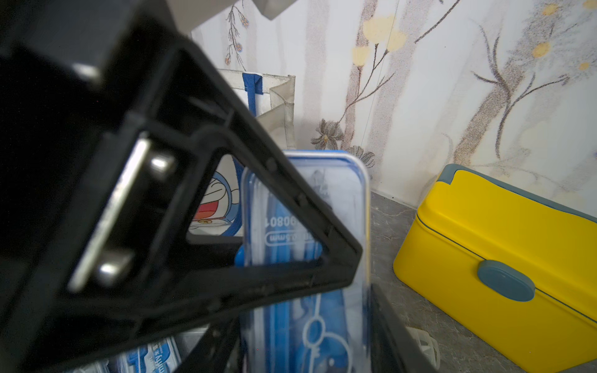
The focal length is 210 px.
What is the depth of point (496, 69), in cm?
35.1
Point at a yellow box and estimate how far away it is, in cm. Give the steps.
Position in the image: (483, 222)
Opposite edges: (483, 340), (539, 196)
Size in the image = √((539 − 483)² + (340 − 196)²) = 155 px
True size ≈ 19.7 cm
Distance from the camera = focal length × true size / size in the image = 210 × 19.7 / 155 = 26.7 cm
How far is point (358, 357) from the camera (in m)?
0.08
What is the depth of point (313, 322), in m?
0.07
